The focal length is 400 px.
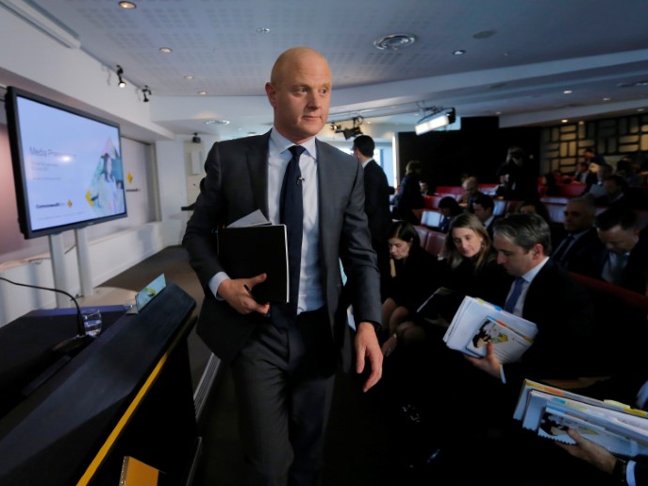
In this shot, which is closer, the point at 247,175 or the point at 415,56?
the point at 247,175

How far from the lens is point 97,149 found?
10.6 ft

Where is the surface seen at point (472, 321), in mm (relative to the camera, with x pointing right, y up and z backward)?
(570, -301, -1519)

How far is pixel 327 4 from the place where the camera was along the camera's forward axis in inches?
140

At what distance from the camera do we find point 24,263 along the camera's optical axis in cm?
389

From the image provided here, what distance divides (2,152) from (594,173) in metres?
9.99

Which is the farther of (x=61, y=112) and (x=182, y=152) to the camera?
(x=182, y=152)

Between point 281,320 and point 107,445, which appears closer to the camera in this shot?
point 107,445

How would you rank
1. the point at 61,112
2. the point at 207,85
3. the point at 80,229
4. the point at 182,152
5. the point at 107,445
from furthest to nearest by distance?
the point at 182,152
the point at 207,85
the point at 80,229
the point at 61,112
the point at 107,445

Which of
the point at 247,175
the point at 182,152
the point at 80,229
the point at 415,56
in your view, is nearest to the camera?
the point at 247,175

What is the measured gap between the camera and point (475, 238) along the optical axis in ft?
7.44

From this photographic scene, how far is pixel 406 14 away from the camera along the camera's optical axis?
385 centimetres

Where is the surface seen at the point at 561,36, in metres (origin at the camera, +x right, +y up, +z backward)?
(2.83, 2.46, -4.70)

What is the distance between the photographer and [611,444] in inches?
41.7

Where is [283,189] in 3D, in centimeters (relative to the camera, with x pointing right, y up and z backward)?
(-11, 14, -104)

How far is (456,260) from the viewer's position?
2409 millimetres

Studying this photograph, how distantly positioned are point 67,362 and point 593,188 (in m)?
7.00

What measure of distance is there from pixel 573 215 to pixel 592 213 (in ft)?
0.41

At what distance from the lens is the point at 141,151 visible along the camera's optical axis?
27.9 feet

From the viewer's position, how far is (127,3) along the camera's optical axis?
340 cm

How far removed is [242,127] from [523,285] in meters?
8.18

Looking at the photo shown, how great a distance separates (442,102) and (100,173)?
22.9 feet

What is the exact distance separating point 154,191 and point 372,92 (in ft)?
17.3
